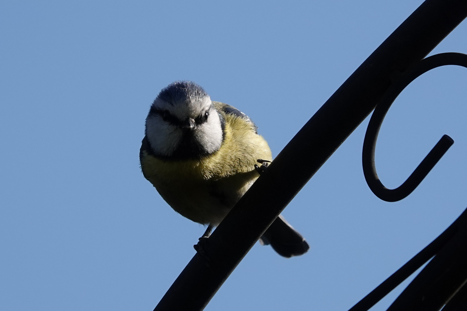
depth at the bird @ x=207, y=160 ... 211 millimetres.
